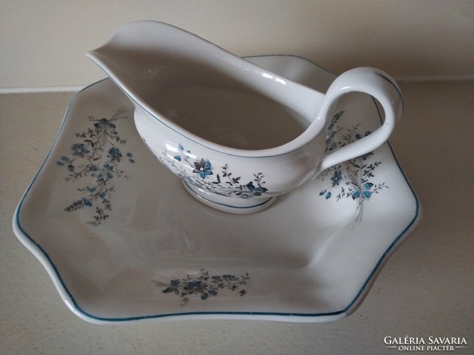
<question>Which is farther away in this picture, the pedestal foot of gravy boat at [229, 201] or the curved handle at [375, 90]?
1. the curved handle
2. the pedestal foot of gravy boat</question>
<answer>2</answer>
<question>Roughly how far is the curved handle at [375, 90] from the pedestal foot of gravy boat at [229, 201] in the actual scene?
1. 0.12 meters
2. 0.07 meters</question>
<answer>1</answer>
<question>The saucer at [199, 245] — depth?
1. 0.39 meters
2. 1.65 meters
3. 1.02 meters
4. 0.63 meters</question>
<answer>1</answer>
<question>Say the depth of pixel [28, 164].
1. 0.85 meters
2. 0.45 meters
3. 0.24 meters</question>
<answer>2</answer>
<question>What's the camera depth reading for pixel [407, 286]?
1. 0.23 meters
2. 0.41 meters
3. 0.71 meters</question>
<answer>2</answer>
